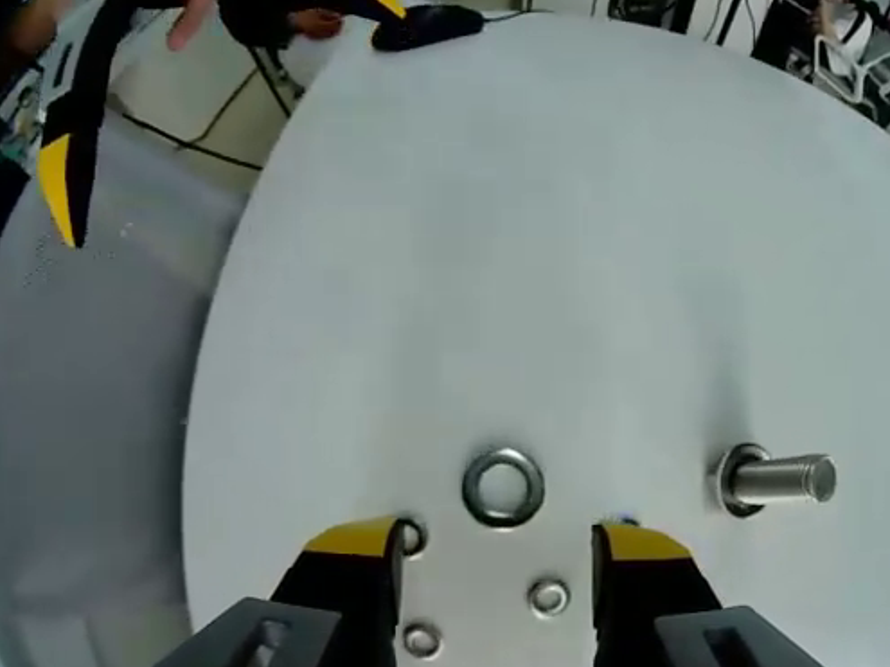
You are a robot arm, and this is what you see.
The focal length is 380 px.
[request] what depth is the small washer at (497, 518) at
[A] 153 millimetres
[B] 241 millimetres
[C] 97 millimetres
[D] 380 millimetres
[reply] [A]
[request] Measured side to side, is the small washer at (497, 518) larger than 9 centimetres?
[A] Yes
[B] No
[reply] [B]
